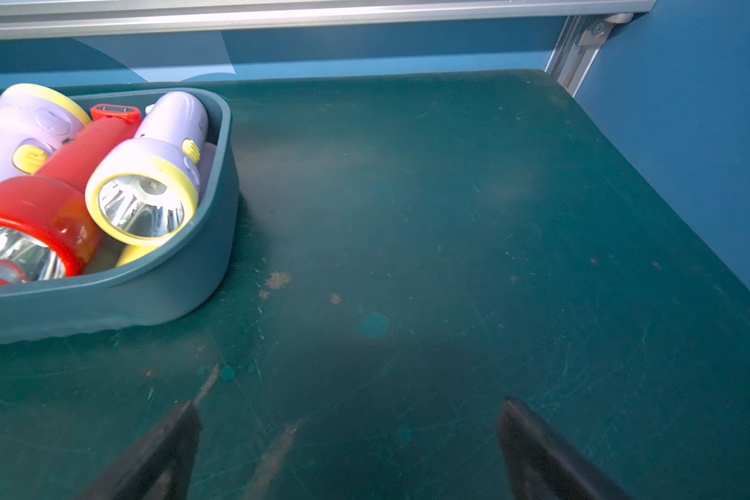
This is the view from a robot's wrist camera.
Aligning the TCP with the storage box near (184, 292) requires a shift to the left.
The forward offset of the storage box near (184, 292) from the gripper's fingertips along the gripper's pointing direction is 0.083 meters.
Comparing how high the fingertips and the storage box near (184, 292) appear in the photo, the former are lower.
